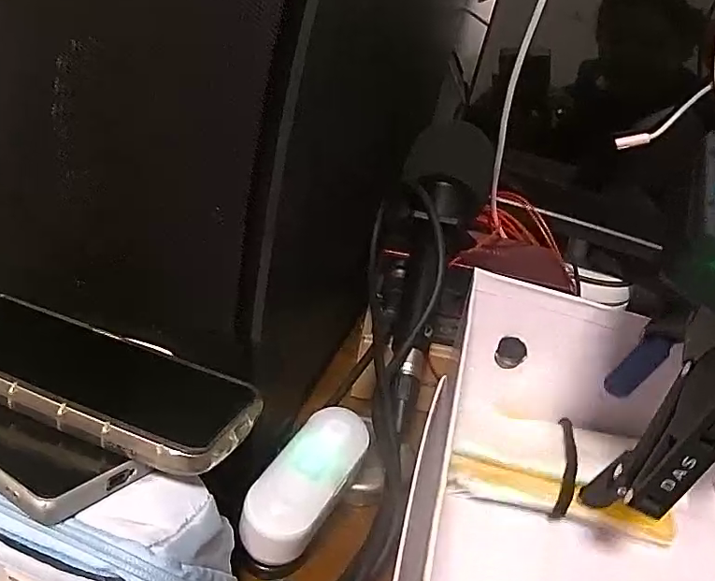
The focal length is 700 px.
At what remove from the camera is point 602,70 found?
0.54m

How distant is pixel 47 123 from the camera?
31.4 cm

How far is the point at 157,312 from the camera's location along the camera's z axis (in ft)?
1.10

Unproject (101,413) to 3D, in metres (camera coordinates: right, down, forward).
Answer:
(-0.101, 0.043, 0.255)

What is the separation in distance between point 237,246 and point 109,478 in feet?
0.39

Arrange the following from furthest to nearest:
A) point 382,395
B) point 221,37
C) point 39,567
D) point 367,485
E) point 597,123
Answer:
1. point 597,123
2. point 382,395
3. point 367,485
4. point 221,37
5. point 39,567

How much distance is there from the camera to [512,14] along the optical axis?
0.54m

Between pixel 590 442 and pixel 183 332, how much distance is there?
259 mm

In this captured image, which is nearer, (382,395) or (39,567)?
(39,567)

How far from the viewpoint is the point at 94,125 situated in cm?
30.6

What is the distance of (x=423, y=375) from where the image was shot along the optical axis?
425mm

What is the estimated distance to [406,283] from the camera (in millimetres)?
463

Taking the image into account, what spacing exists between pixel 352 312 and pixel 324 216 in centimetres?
13.3

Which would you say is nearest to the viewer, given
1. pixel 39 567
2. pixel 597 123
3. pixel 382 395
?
pixel 39 567

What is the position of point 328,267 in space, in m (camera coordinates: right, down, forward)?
(-0.017, -0.014, 0.399)

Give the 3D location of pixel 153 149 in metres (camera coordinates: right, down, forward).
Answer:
(-0.094, -0.066, 0.303)

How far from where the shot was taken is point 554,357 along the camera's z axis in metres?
0.42

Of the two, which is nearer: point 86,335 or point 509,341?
point 86,335

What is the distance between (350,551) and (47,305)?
20.9 cm

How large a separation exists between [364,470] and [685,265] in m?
0.20

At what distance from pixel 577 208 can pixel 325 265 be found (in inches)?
11.29

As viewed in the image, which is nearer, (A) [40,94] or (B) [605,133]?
(A) [40,94]

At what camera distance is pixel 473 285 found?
0.42 metres
